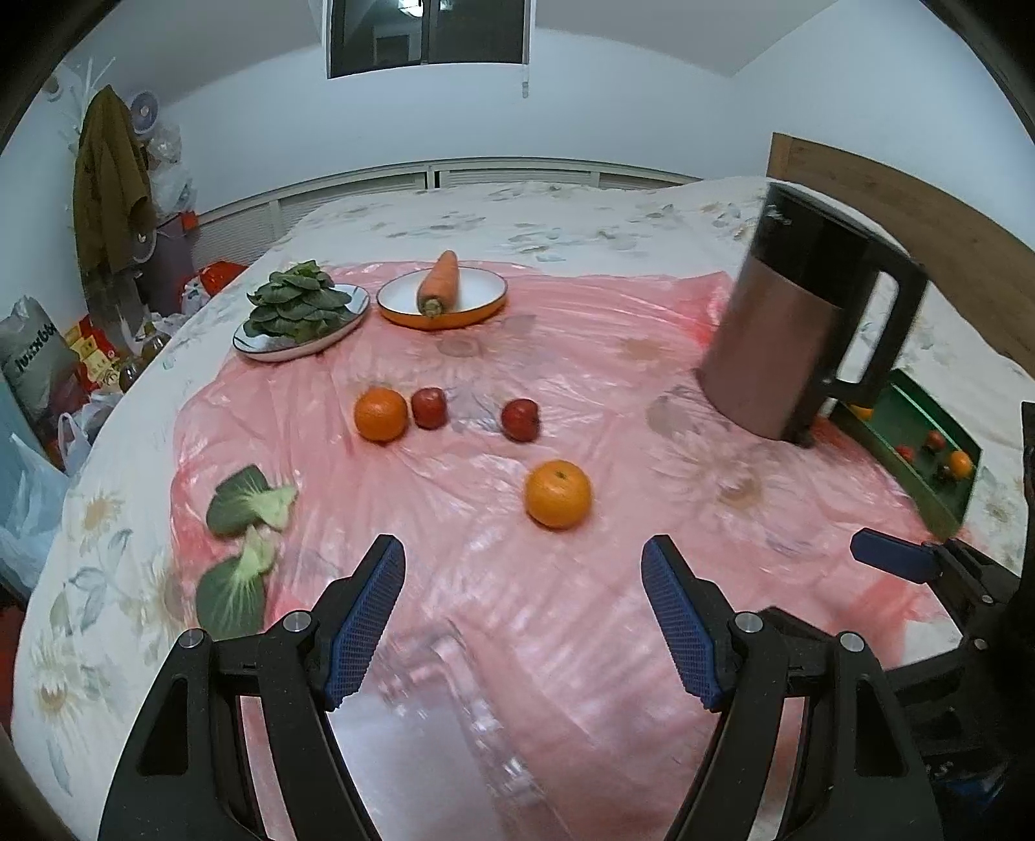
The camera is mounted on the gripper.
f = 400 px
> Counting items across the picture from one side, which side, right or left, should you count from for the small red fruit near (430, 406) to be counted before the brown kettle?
left
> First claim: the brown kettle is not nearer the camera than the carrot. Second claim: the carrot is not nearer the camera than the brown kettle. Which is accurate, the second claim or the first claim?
the second claim
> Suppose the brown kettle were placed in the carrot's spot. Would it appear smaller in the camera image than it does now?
yes
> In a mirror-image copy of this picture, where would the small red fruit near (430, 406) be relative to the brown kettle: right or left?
right
